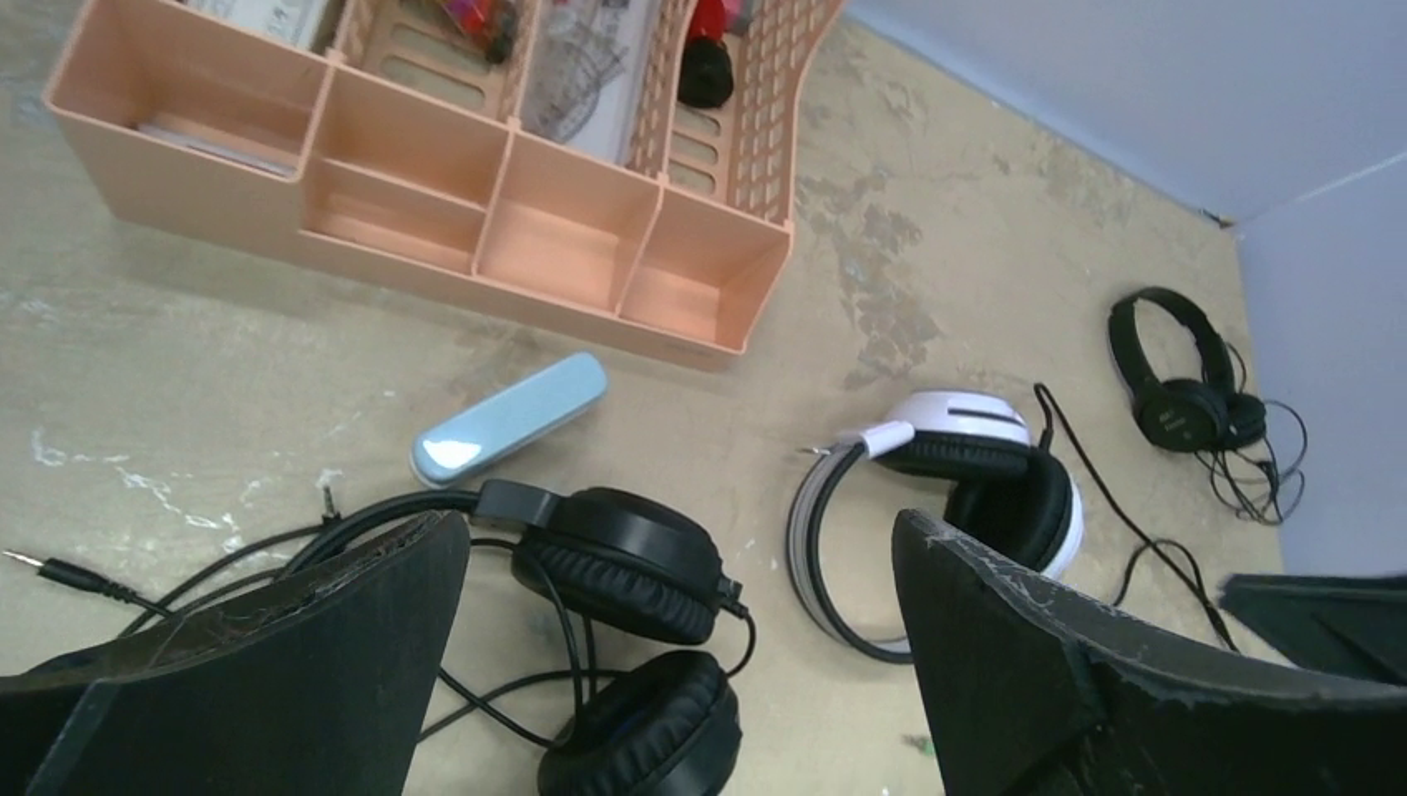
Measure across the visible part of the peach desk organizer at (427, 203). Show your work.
Physical size ≈ 34.3 cm
Edges: (97, 184), (792, 184)
Size in pixels = 792 - 97 = 695 px
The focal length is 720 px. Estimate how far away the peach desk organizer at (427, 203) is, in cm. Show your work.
Distance from the camera = focal length · physical size / size in pixels = 720 · 34.3 / 695 = 35.5 cm
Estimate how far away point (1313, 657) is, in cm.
31.6
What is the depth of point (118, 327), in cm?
32.8
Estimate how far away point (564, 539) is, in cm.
32.2
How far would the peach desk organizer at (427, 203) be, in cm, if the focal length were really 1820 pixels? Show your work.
Distance from the camera = focal length · physical size / size in pixels = 1820 · 34.3 / 695 = 89.8 cm
